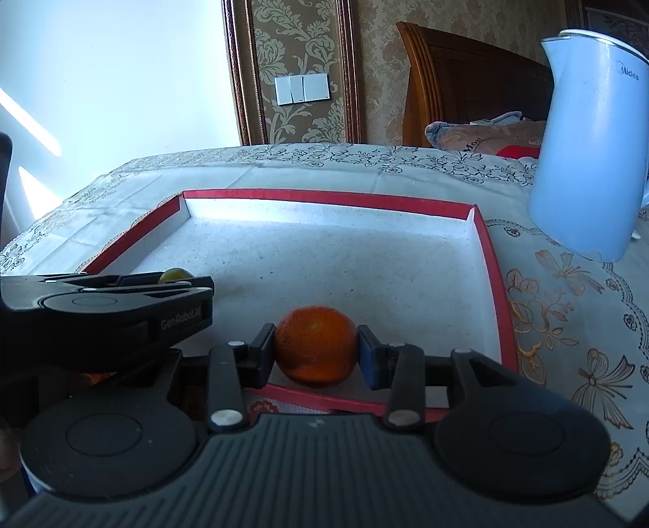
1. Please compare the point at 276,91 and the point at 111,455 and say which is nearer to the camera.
point at 111,455
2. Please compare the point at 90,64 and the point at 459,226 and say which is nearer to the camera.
point at 459,226
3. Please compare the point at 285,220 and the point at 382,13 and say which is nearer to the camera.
point at 285,220
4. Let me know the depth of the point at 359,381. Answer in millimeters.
155
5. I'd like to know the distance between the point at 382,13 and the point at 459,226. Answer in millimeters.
1068
